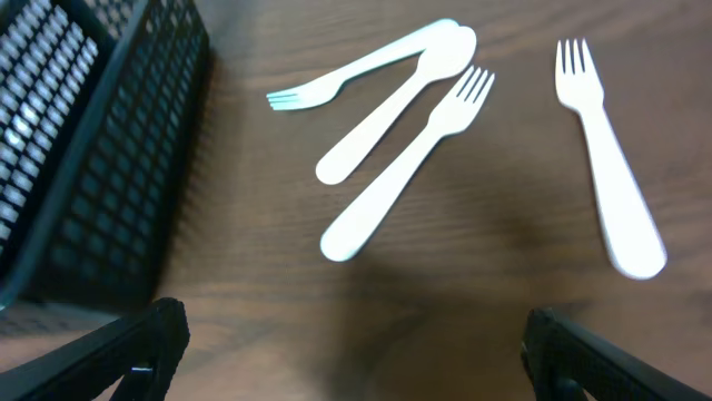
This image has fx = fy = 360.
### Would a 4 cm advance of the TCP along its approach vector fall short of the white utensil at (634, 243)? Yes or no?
yes

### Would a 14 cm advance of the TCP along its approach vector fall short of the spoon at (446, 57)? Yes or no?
yes

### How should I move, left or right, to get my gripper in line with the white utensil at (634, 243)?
Pretty sure it's right.

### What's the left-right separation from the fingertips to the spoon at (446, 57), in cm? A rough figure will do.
It comes to 7 cm to the right.

